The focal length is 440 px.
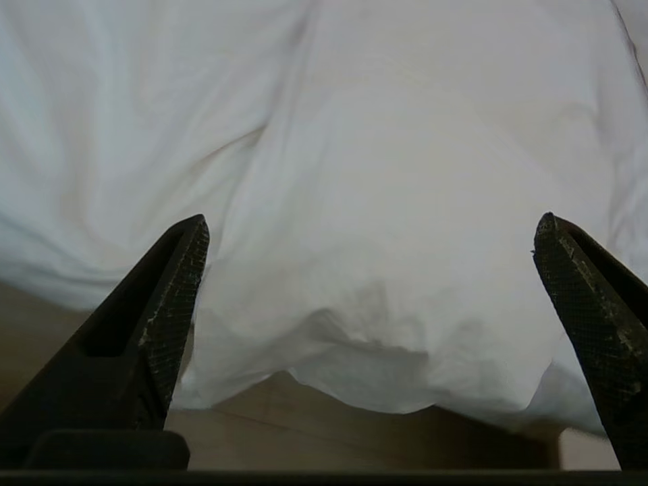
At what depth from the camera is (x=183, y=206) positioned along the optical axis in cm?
32.4

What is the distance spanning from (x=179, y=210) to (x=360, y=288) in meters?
0.14

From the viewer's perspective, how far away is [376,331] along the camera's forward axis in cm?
31.6

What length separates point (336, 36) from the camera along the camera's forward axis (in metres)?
0.39

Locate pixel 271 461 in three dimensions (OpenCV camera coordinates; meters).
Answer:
(-0.103, 0.432, 0.868)

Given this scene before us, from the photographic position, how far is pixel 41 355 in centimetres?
81.6

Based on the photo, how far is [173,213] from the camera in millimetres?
319

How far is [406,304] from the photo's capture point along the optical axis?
1.040 ft

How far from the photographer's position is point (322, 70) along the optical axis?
384 mm

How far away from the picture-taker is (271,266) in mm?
308

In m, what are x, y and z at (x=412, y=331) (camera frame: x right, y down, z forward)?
(0.065, 0.064, 0.318)

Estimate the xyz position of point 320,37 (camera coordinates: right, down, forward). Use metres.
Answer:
(-0.002, -0.182, 0.388)

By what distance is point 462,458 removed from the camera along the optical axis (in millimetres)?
994
